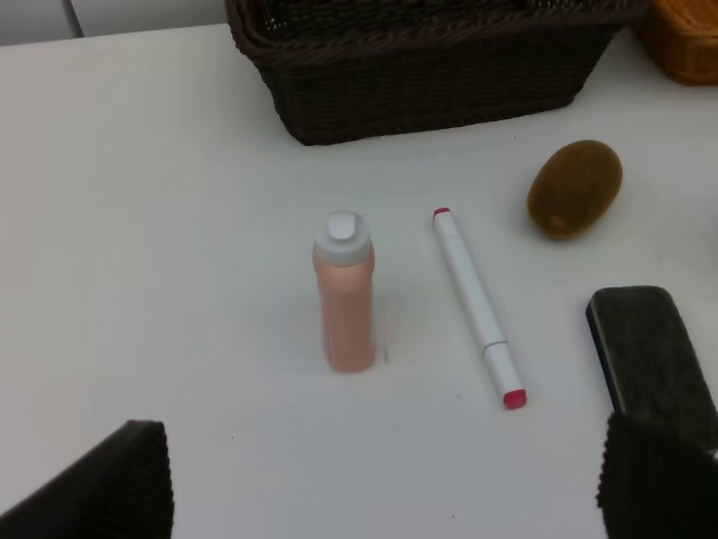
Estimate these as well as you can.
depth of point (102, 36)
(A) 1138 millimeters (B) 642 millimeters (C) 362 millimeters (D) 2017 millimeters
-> B
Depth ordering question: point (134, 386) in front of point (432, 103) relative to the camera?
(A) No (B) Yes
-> B
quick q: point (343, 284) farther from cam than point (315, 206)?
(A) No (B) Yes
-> A
